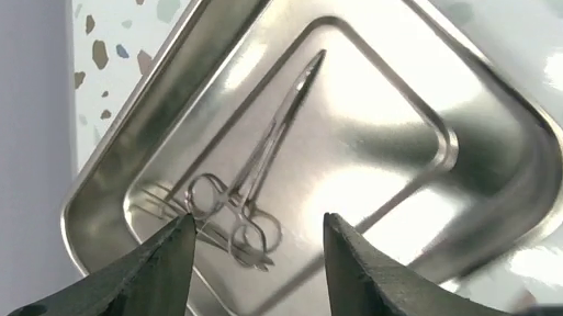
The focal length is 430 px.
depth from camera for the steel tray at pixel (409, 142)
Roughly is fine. 20 centimeters
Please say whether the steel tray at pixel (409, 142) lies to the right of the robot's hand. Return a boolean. true
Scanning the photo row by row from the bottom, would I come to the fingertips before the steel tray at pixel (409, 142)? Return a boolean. true
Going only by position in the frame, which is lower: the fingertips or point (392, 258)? point (392, 258)
